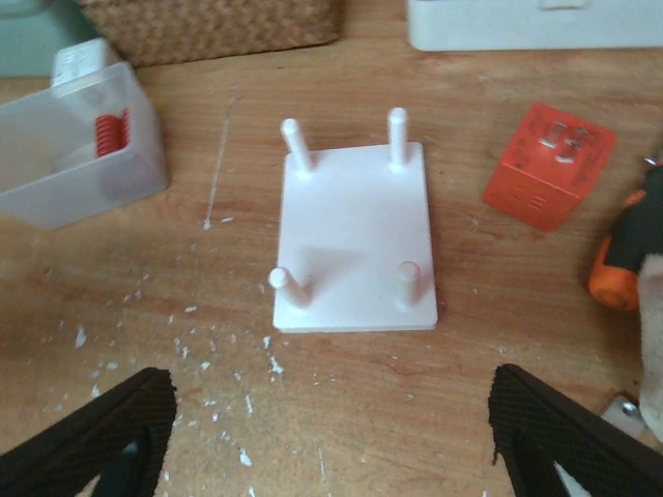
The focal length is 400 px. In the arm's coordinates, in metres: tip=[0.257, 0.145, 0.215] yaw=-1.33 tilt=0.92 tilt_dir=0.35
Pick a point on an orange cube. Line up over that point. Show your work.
Orange cube: pixel (549, 166)
Going straight down, the gripper lands at: (378, 420)
Offset right in the image ≈ 0.126 m
Offset up in the image ≈ 0.152 m
Image right, in the arm's axes = (cos(yaw), sin(yaw)) = (cos(-1.33), sin(-1.33)) = (0.238, -0.971)
Image up, in the arm's axes = (-sin(yaw), cos(yaw)) = (0.971, 0.238)
Move = offset right · image right + offset up · image up = 0.126 · (0.238, -0.971) + 0.152 · (0.971, 0.238) = (0.178, -0.086) m
Goal = tip + move = (0.257, 0.145) + (0.178, -0.086) = (0.435, 0.059) m
Length of the move = √(0.178² + (-0.086)²) = 0.198 m
Already lined up (within 0.02 m)? 0.198 ≥ 0.02, so no
